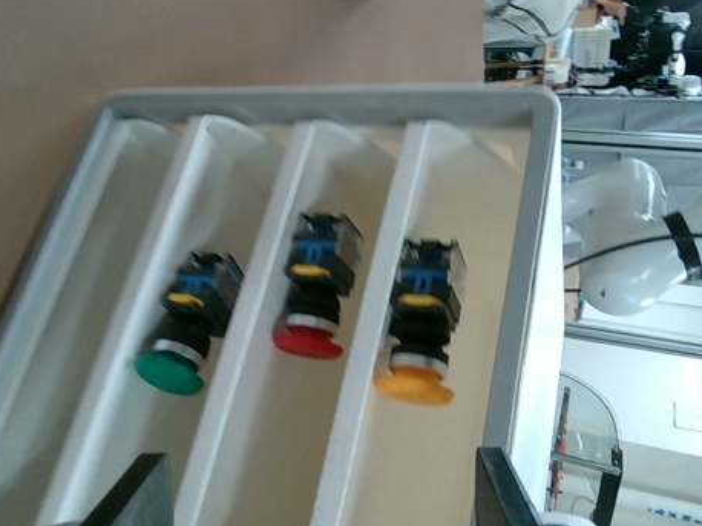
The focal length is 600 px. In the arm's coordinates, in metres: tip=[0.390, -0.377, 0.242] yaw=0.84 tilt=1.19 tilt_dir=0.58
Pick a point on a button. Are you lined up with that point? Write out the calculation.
Button: at (416, 385)
Going straight down, the gripper lands: left of the image
Gap right in the image: about 0.106 m
Gap up in the image: about -0.036 m
Image right, in the arm's axes = (cos(yaw), sin(yaw)) = (cos(0.84), sin(0.84)) = (0.667, 0.745)
Image up, in the arm's axes = (-sin(yaw), cos(yaw)) = (-0.745, 0.667)
Move = gap right * image right + gap up * image up = 0.106 * (0.667, 0.745) + (-0.036) * (-0.745, 0.667) = (0.098, 0.055) m
Goal = tip + move = (0.390, -0.377) + (0.098, 0.055) = (0.488, -0.322) m
Length of the move = sqrt(0.098^2 + 0.055^2) = 0.112 m
Lined up (within 0.02 m)? 0.112 >= 0.02, so no
